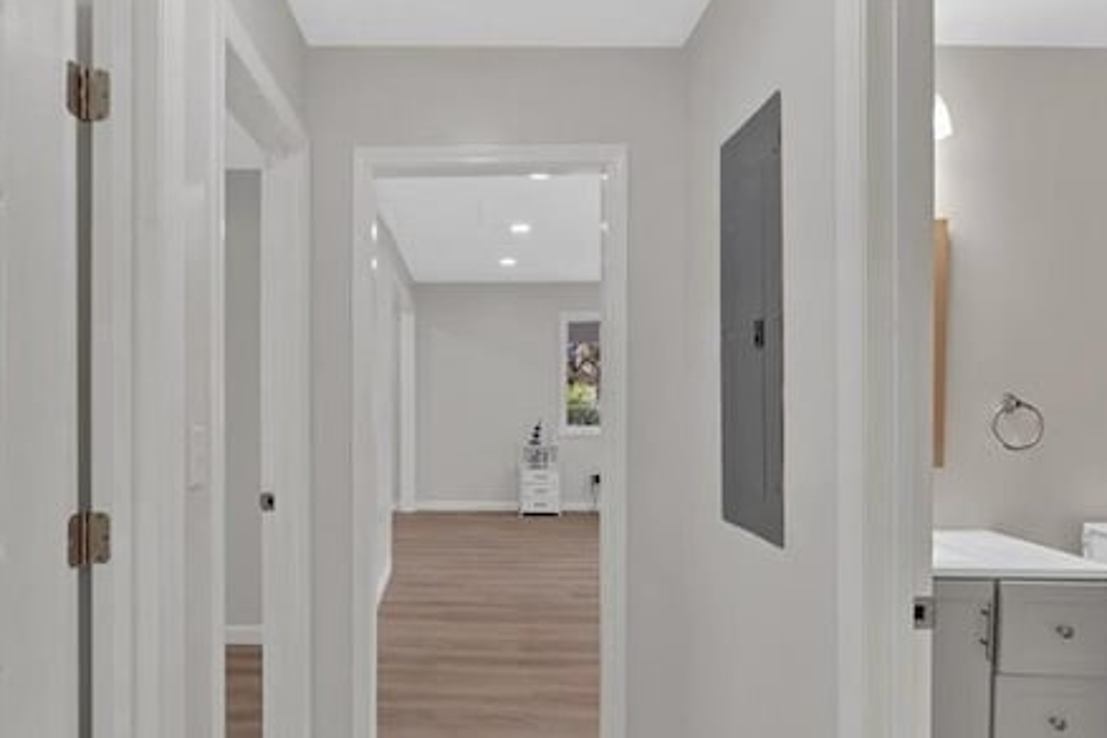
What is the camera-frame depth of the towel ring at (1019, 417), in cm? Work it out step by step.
Opposite edges: (1014, 393), (1014, 452)
True size parallel to the image plane ≈ 19.5 cm
Size in pixels = 452 - 393 = 59 px
Focal length ≈ 860 px
Distance = focal length · true size / size in pixels = 860 · 19.5 / 59 = 284.2 cm
